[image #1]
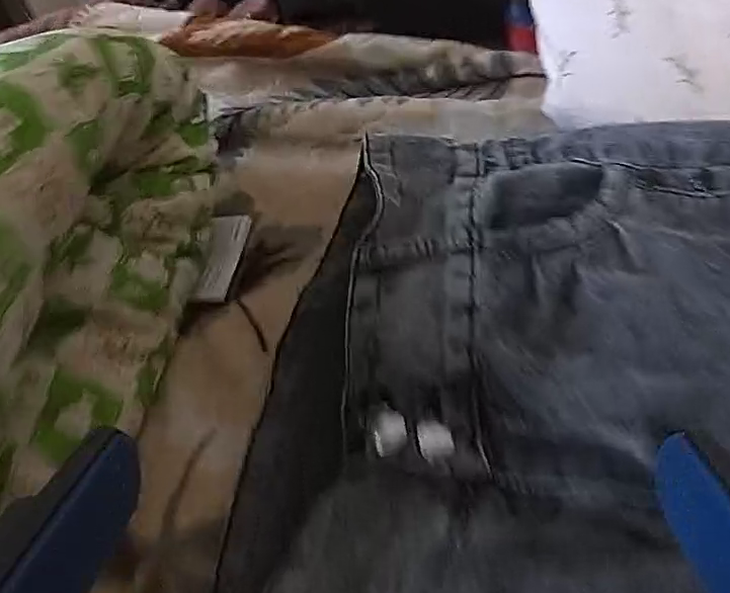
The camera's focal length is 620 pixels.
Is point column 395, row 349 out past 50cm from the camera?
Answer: No.
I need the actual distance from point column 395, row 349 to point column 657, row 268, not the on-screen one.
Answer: 14.2cm.
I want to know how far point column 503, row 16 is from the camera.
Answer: 46.1cm.
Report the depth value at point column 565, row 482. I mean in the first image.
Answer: 23.1cm.
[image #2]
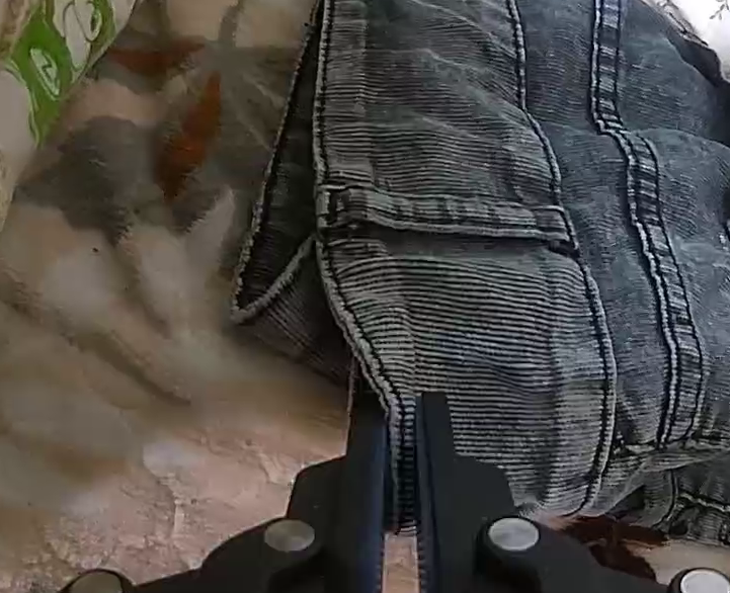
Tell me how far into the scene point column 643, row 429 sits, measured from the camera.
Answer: 15.5cm.
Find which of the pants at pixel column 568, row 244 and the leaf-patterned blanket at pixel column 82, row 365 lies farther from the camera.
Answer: The pants.
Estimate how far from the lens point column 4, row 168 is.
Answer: 11.7cm.
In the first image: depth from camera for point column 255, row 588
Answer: 24.5cm.
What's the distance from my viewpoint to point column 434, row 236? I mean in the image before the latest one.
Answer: 34.6cm.
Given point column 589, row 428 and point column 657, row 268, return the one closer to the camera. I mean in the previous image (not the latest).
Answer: Point column 589, row 428.
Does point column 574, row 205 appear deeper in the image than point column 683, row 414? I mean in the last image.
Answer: Yes.
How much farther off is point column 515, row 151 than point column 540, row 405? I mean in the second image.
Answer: 3.5cm.
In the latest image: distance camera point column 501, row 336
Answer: 15.2cm.
